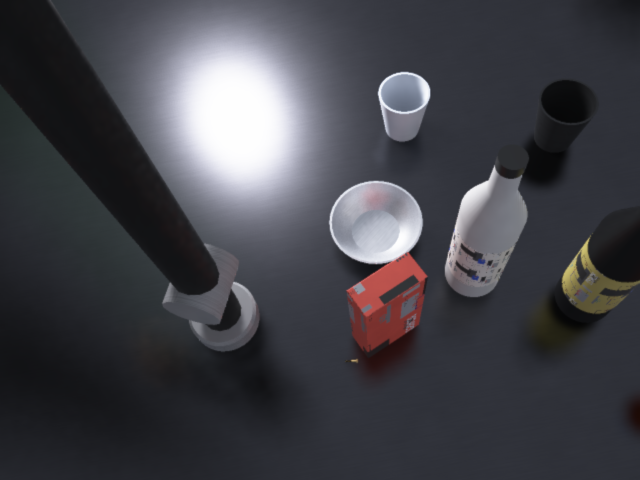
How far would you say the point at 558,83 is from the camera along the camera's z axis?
90.6 centimetres

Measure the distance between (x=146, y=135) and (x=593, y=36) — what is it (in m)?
0.77

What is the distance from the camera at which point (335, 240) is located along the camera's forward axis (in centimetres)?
88.2

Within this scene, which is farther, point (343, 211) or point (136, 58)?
point (136, 58)

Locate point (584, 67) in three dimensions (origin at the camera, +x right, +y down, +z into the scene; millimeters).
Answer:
(436, -284, 1018)

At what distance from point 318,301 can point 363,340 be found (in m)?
0.12

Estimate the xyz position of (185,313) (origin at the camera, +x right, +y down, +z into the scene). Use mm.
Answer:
(-163, 89, 747)

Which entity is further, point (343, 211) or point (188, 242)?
point (343, 211)

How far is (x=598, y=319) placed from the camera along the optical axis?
830mm

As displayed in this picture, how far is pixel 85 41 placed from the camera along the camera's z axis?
1.14 meters

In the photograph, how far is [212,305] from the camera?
72.1 cm

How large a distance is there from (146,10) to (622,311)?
37.83 inches

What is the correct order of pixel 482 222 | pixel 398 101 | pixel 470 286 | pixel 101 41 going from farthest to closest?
pixel 101 41 > pixel 398 101 > pixel 470 286 > pixel 482 222

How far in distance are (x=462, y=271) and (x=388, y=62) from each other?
0.43 meters

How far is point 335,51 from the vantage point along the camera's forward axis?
3.534 feet

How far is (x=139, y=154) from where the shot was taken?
496mm

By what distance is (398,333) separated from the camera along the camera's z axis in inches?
32.63
